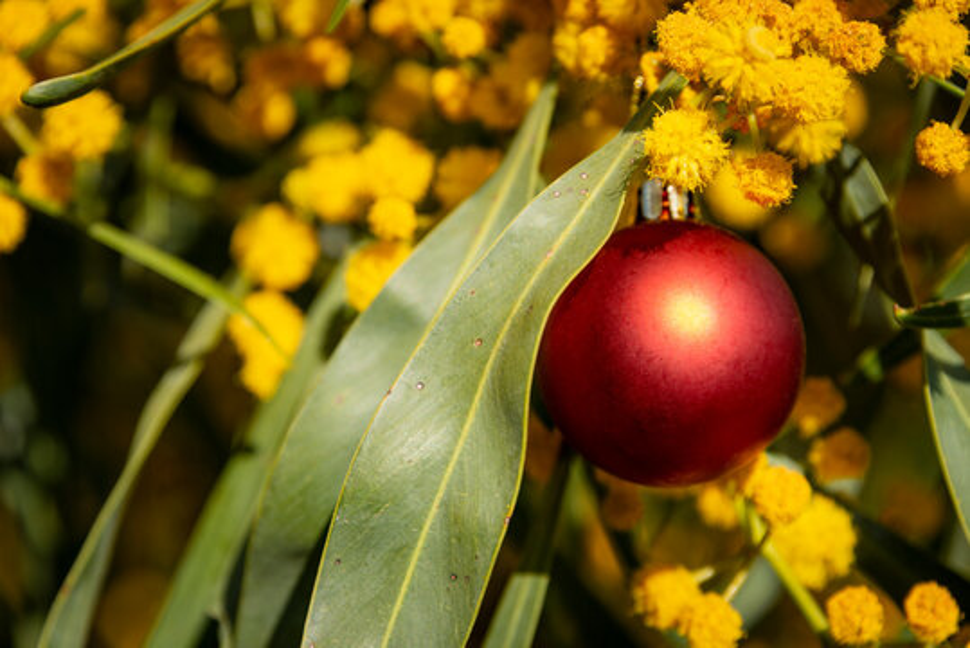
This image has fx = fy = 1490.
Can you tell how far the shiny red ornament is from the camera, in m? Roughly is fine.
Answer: about 0.16 m
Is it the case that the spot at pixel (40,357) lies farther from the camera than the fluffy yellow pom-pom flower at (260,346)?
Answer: yes
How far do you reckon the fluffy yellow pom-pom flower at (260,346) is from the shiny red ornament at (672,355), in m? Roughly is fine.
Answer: about 0.07 m
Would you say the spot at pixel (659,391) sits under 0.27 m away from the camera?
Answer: yes
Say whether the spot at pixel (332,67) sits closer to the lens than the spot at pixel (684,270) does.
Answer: no
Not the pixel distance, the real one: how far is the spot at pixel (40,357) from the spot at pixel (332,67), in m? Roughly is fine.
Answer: about 0.07 m
